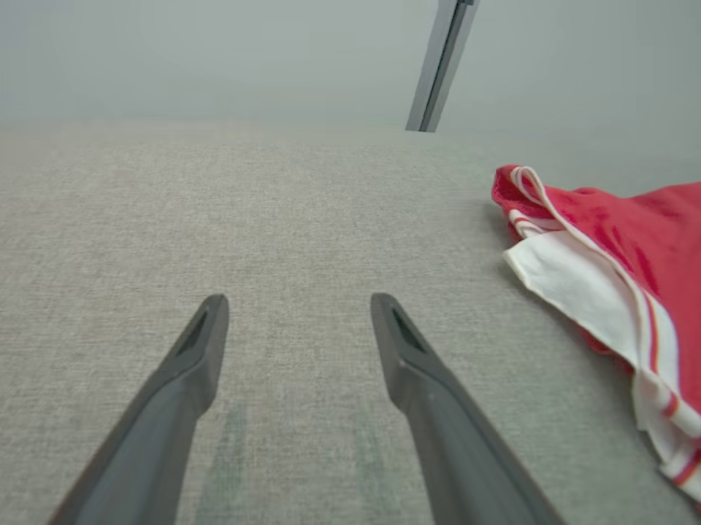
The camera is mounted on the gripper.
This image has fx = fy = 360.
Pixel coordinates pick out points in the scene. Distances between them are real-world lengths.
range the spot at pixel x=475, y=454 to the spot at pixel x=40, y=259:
217 mm
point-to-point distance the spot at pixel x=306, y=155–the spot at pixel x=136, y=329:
210 mm
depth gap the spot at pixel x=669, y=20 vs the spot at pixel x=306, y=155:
368 mm
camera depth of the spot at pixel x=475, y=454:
61 mm
